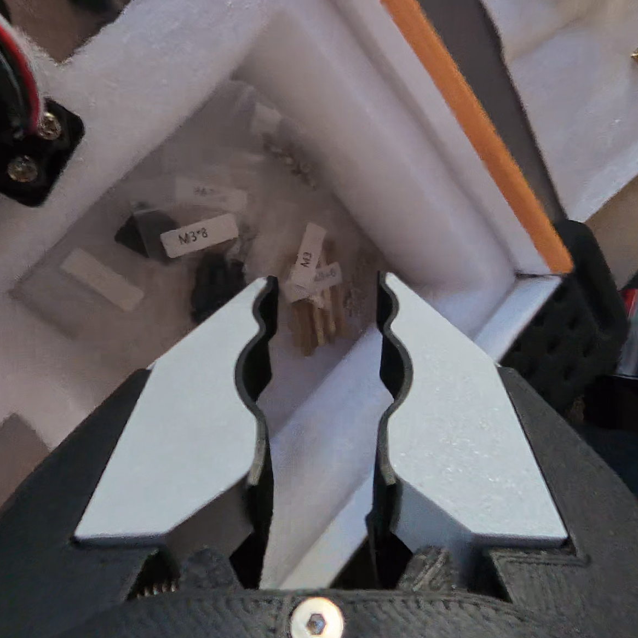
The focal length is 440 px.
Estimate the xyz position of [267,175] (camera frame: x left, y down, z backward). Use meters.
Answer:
(0.022, -0.061, -0.190)

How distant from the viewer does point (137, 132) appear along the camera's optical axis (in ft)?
0.39

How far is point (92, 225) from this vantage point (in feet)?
0.55

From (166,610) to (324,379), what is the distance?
0.16 m

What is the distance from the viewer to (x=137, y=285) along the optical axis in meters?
0.18

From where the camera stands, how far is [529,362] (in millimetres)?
251

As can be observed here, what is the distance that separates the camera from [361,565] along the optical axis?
0.737 ft

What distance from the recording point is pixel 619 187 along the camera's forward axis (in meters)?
0.28

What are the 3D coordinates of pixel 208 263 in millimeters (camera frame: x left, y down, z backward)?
(44, -22, -180)

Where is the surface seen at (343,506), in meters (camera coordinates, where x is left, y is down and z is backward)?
(-0.009, 0.064, -0.149)

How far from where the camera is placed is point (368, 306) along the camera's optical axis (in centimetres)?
21.7

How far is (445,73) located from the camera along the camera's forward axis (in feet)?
0.44

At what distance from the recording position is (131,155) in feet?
0.40
